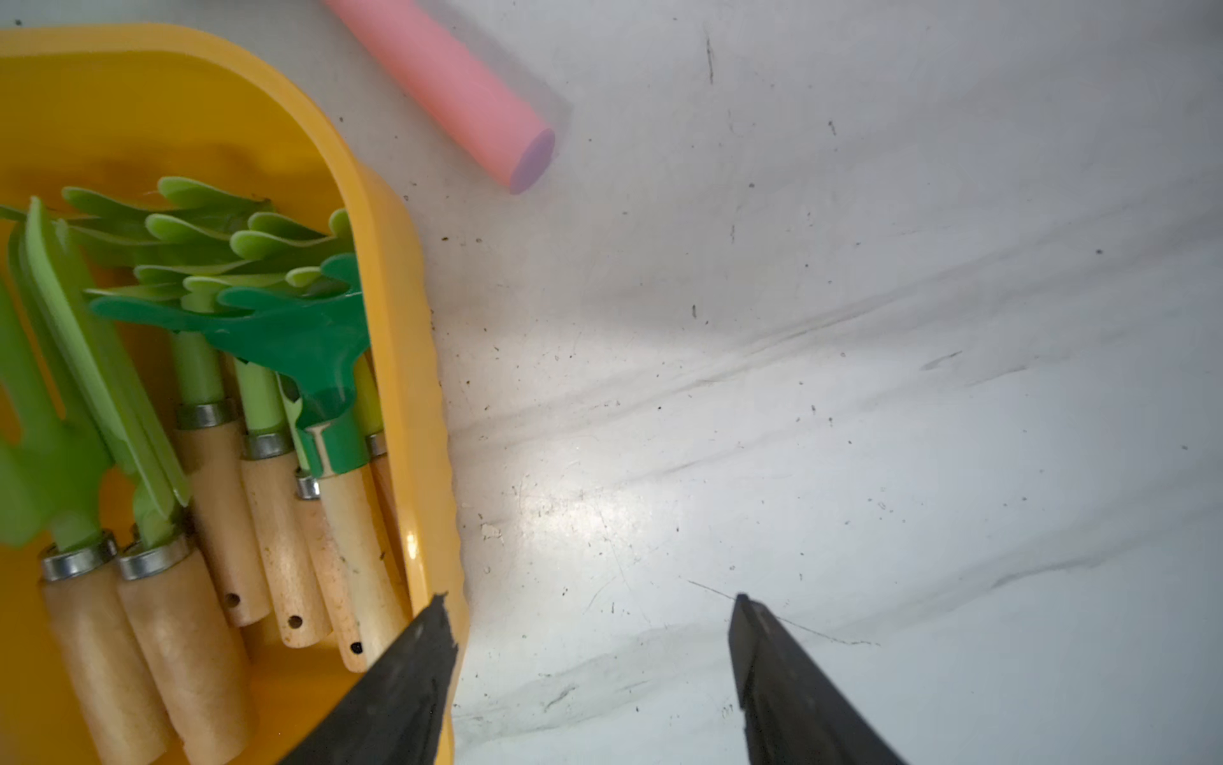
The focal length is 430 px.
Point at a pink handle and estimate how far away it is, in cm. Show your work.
Position in the image: (486, 118)
Edge pixels: (419, 102), (468, 51)
Size in the image = √((468 - 419)² + (102 - 51)²) = 71 px
True size ≈ 2.3 cm
Distance = focal length × true size / size in the image = 430 × 2.3 / 71 = 13.9 cm
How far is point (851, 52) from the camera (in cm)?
15.8
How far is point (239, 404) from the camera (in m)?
0.170
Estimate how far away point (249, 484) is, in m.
0.165
